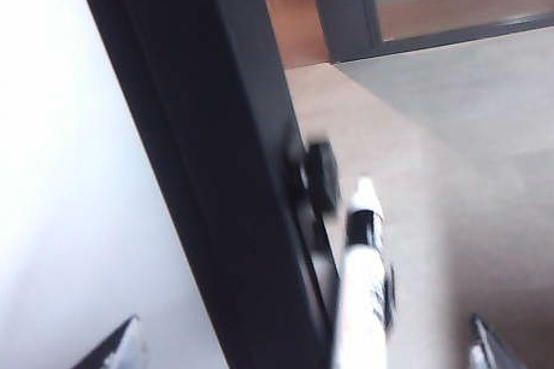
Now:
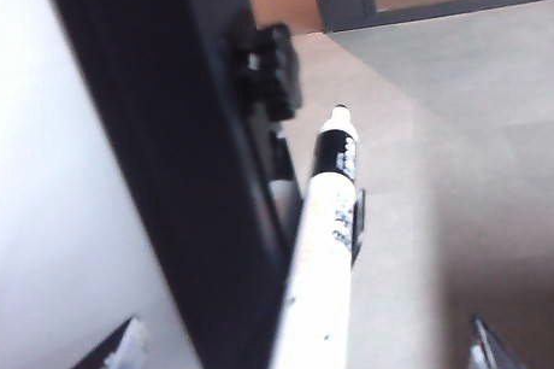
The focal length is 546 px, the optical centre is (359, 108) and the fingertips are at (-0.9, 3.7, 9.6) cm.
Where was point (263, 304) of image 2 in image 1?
[310, 367]
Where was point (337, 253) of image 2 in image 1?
[375, 332]
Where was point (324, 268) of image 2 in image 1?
[366, 345]
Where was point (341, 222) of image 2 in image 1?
[375, 299]
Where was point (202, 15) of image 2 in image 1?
[266, 141]
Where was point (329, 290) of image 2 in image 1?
[372, 366]
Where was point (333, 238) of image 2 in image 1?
[370, 316]
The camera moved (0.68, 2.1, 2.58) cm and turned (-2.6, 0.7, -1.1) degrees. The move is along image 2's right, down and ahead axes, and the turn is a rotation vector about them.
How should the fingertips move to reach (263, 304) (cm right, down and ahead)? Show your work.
Match in image 1: (310, 367)
Lens distortion: small
With the camera's turn undone = (310, 367) rotated by (2.6, -0.7, 1.1) degrees = (300, 337)
Disparity in x = 300 − 263 = 37 px
Pixels from centre = 300 − 359 = -59 px
Depth = (focal length × move right − pixels from centre × move ahead) ÷ disparity = (546 × 0.68 − (-59) × 2.58) ÷ 37 = (371.28 − (-152.22)) ÷ 37 = 523.5 ÷ 37 = 14.1 cm
Right of the camera = (x − centre x) × depth ÷ focal length = (263 − 359) × 14.1 ÷ 546 = -2.5 cm
Down from the camera = (y − centre y) × depth ÷ focal length = (304 − 108) × 14.1 ÷ 546 = 5.1 cm
From the fingertips = (right, down, depth) − fingertips = (-2.5, 5.1, 14.1) − (-0.9, 3.7, 9.6) = (-1.6, 1.4, 4.5) cm
If I closed now, would that point be between the fingertips? no
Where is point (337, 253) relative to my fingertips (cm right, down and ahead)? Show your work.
Match in image 1: (375, 332)
Lens distortion: small
With the camera's turn undone = (375, 332) rotated by (2.6, -0.7, 1.1) degrees = (364, 304)
Disparity in y = 304 − 253 = 51 px
Pixels from centre = 304 − 108 = 196 px
Depth = (focal length × move down − pixels from centre × move ahead) ÷ disparity = (546 × 2.1 − 196 × 2.58) ÷ 51 = (1146.6 − 505.68) ÷ 51 = 640.92 ÷ 51 = 12.6 cm
Right of the camera = (x − centre x) × depth ÷ focal length = (337 − 359) × 12.6 ÷ 546 = -0.5 cm
Down from the camera = (y − centre y) × depth ÷ focal length = (253 − 108) × 12.6 ÷ 546 = 3.3 cm
From the fingertips = (right, down, depth) − fingertips = (-0.5, 3.3, 12.6) − (-0.9, 3.7, 9.6) = (0.4, -0.4, 3.0) cm
If I closed now, would that point be between the fingertips? no
